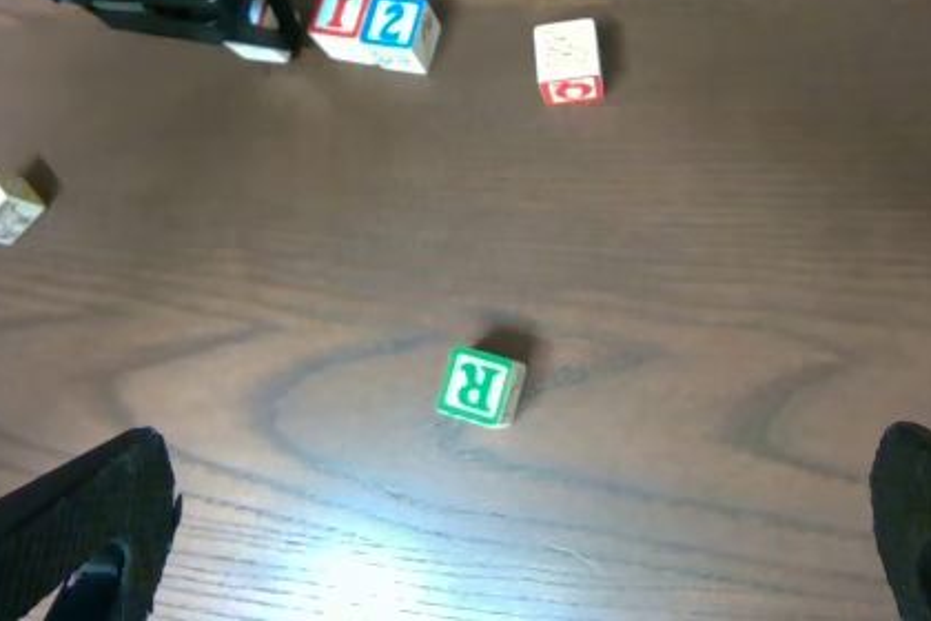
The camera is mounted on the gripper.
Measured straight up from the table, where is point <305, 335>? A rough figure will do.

approx. 0 centimeters

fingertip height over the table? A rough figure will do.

approx. 24 centimeters

